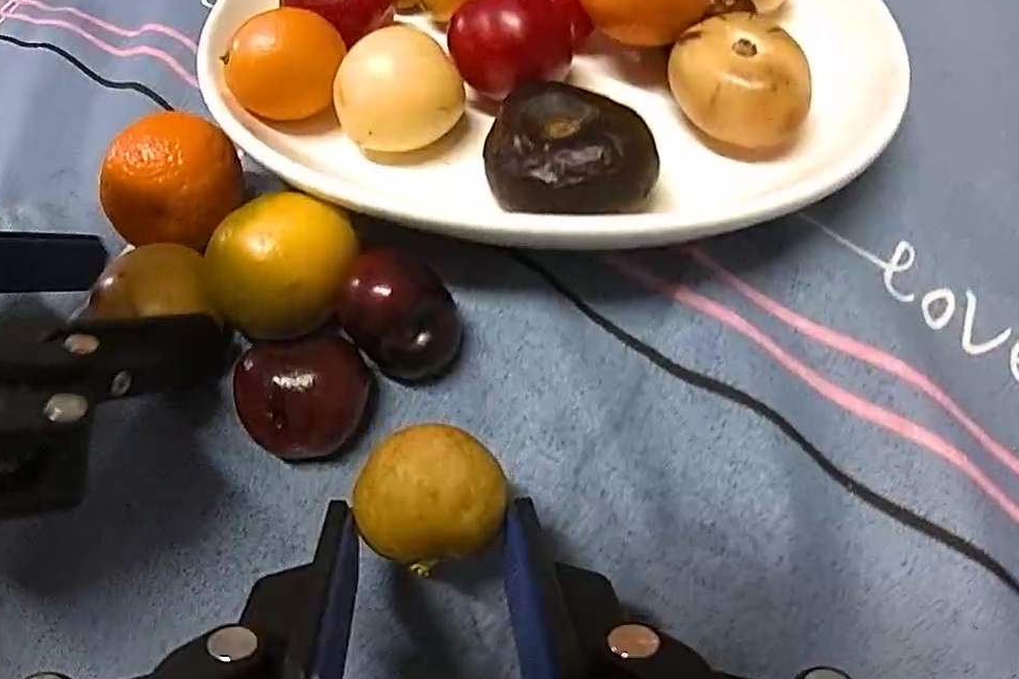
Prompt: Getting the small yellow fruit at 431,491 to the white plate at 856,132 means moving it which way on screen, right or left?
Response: right

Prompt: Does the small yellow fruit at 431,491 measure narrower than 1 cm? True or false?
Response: false

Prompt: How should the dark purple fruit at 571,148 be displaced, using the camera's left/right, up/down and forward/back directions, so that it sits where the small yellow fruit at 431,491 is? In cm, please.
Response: left: 3.4 cm, then down: 7.5 cm, then back: 4.2 cm

